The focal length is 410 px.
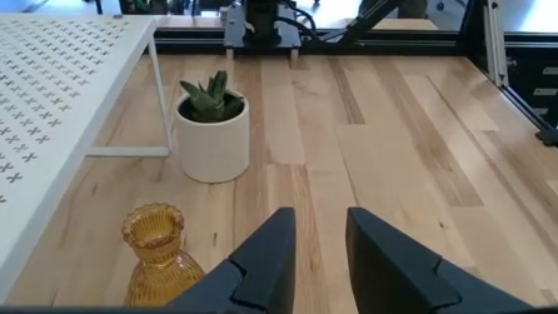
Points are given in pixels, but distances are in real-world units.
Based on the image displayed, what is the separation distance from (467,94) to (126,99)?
0.512 m

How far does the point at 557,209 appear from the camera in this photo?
0.421 meters

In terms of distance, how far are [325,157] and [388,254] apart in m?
0.411

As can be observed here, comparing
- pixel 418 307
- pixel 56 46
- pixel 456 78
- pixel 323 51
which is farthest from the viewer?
pixel 323 51

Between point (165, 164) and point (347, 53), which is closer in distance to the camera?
point (165, 164)

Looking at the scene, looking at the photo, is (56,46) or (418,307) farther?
(56,46)

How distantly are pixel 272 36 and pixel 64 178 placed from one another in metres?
0.540

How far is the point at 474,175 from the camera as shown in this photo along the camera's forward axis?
464 millimetres

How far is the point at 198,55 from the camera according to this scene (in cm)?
70.5

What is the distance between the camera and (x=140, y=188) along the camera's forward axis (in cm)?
43.1

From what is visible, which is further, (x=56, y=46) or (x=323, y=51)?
(x=323, y=51)

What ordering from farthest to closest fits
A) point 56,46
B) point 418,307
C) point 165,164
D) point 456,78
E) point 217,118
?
point 456,78
point 165,164
point 217,118
point 56,46
point 418,307

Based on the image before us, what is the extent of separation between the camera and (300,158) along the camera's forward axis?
48.2 centimetres

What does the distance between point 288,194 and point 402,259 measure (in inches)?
14.06

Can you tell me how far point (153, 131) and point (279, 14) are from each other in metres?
0.328

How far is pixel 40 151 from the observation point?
0.218 meters

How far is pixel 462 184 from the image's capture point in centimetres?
45.2

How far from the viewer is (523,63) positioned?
2.474 feet

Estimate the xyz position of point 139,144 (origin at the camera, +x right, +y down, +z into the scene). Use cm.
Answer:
(-16.8, -1.5, 49.3)

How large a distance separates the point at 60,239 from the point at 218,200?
0.149 metres

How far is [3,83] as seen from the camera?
279 millimetres

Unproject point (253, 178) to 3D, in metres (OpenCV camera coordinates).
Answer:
(-0.028, 0.024, 0.449)

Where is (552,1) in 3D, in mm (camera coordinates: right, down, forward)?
(2375, -1347, 3443)
